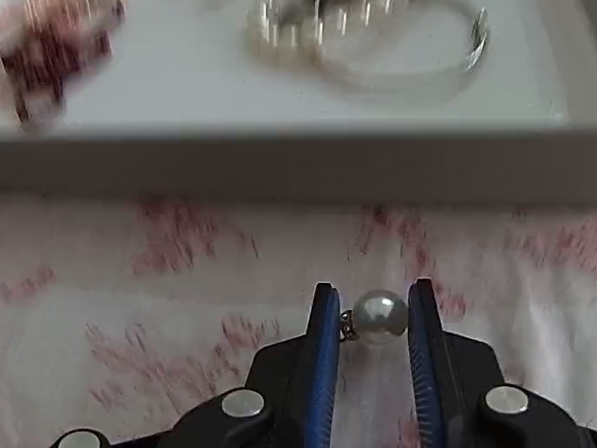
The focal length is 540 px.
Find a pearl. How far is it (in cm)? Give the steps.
Location: (377, 315)
Endpoints: (380, 290), (380, 344)
Apparent size = 344 − 290 = 54 px
Real size ≈ 1.3 cm
Depth = focal length × real size / apparent size = 540 × 1.3 / 54 = 13.0 cm
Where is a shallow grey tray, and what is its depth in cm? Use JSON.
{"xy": [183, 111], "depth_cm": 18.8}
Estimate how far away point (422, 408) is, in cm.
8.6
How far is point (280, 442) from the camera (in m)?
0.071
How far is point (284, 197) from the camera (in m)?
0.153
